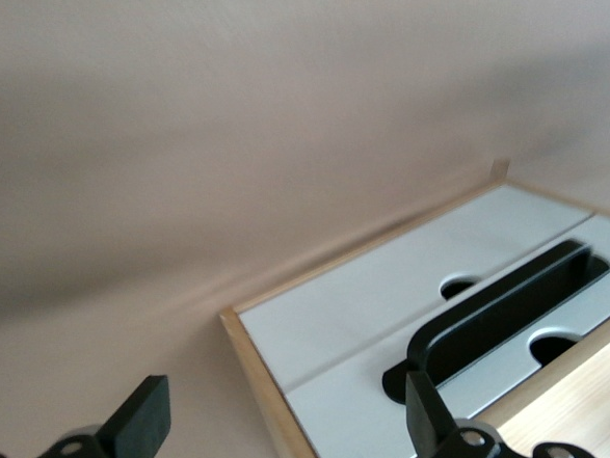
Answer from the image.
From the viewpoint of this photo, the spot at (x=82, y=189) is 0.271 metres away.
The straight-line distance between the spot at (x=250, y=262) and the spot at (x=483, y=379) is 0.202 metres.
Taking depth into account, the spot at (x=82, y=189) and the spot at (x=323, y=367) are 0.205 metres apart.
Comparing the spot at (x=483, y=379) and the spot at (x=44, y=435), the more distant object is the spot at (x=44, y=435).
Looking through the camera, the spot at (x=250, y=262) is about 0.354 metres away.
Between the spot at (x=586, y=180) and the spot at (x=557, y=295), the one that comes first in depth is the spot at (x=557, y=295).
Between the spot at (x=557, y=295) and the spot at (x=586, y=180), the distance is 0.357 metres.
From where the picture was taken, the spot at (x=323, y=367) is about 0.284 metres away.
